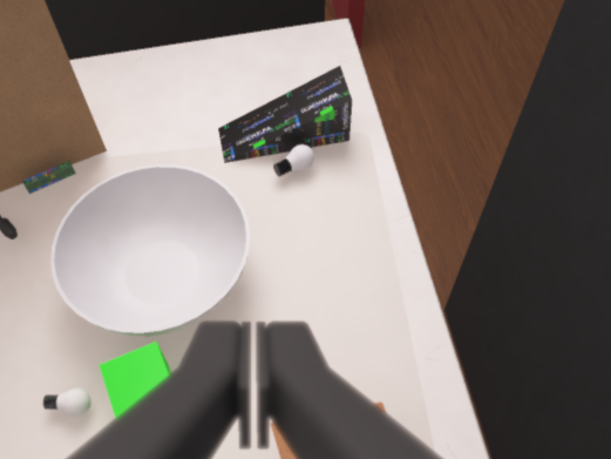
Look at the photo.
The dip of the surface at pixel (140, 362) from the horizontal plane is 0°.
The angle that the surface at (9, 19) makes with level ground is 90°.
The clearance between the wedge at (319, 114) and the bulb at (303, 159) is 0.009 m.
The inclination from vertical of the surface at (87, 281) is 45°.
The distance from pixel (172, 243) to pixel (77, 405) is 0.173 m.
